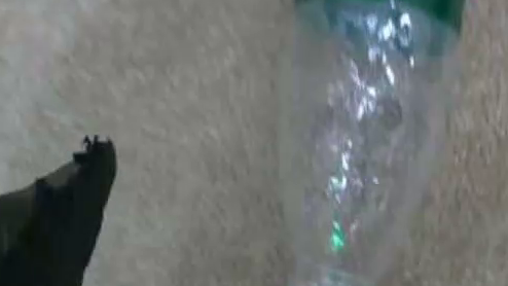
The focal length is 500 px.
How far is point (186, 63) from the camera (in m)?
0.202
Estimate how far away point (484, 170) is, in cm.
19.7
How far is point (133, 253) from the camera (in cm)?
19.7
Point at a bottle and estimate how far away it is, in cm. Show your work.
Location: (373, 87)
Edges: (289, 73), (446, 96)
Size in pixels = sqrt((446 - 289)^2 + (96 - 73)^2) = 159 px
Physical size ≈ 5.2 cm
Distance = focal length * physical size / size in pixels = 500 * 5.2 / 159 = 16.4 cm
